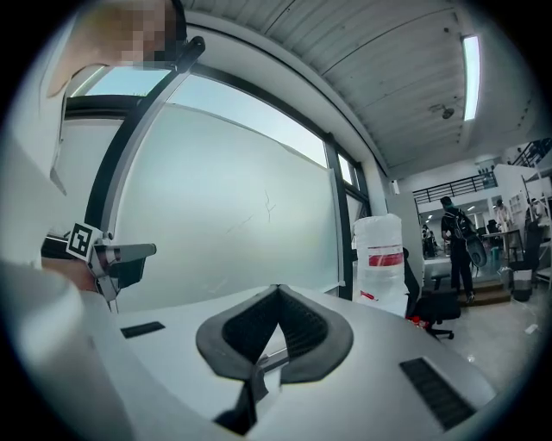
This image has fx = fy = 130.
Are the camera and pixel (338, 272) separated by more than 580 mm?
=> Yep
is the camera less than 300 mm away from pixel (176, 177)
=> Nope
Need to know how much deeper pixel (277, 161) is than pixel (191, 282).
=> Pixel (277, 161) is 443 mm farther back.
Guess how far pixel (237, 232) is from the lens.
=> 691 mm from the camera.
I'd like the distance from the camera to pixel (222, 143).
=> Maybe 713 mm.
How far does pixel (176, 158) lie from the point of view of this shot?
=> I'd estimate 543 mm.
